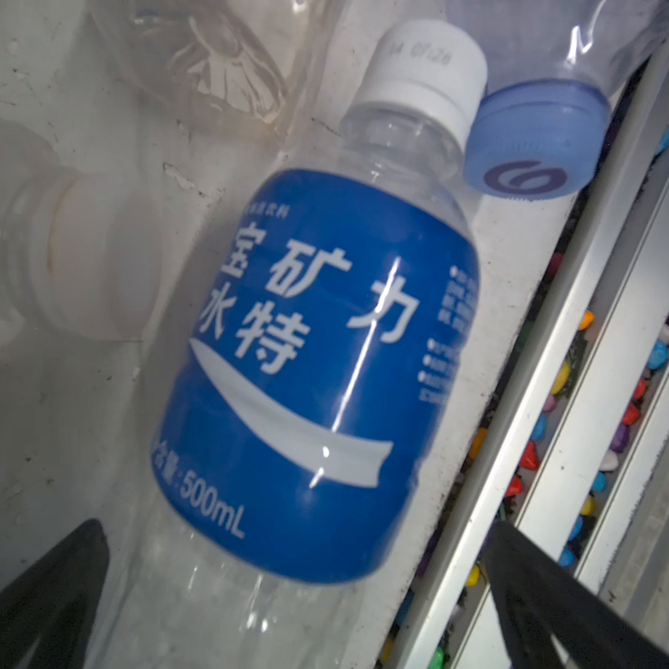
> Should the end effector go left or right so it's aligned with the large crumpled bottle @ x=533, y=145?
right
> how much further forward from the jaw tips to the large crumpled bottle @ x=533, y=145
3.8 cm
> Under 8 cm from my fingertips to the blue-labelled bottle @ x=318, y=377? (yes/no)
yes
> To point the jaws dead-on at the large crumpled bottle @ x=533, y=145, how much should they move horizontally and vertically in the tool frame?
right 5.7 cm and up 8.4 cm
